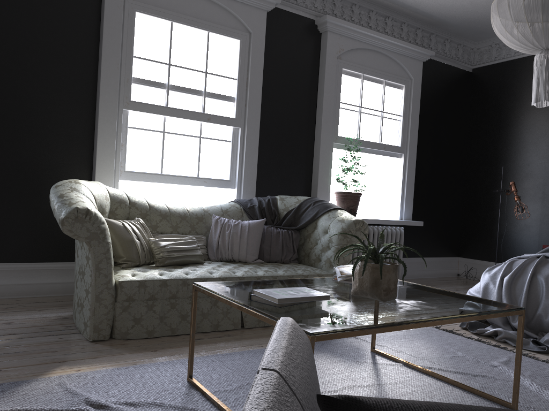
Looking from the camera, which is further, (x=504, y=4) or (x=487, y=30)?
(x=487, y=30)

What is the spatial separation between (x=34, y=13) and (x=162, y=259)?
2.66 metres

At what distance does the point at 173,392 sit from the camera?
8.23 ft

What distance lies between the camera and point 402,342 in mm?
3742

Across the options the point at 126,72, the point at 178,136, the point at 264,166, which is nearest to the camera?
the point at 126,72

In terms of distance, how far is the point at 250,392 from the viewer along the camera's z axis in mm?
594

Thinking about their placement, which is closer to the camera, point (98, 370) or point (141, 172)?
point (98, 370)

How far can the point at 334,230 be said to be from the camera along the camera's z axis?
456 centimetres

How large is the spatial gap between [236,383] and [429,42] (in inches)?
254

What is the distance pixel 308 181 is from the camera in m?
6.28

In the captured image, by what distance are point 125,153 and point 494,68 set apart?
6045 mm

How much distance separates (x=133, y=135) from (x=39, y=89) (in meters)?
0.96

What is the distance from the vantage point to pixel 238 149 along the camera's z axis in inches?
220

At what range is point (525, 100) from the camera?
7.23 m

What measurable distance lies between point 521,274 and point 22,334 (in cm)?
421

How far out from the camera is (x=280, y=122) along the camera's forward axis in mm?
5984

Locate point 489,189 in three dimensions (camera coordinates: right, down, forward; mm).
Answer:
(3466, -417, 7673)

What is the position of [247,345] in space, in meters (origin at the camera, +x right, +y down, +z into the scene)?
(-0.20, 0.95, 3.43)

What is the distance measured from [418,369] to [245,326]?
1.41 meters

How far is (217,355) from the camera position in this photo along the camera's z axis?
316 cm

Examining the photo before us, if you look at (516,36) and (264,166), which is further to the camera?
(264,166)

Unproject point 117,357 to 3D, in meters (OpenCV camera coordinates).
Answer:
(-1.00, 0.90, 3.02)

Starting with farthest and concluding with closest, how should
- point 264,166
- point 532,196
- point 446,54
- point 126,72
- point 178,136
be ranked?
point 446,54 → point 532,196 → point 264,166 → point 178,136 → point 126,72
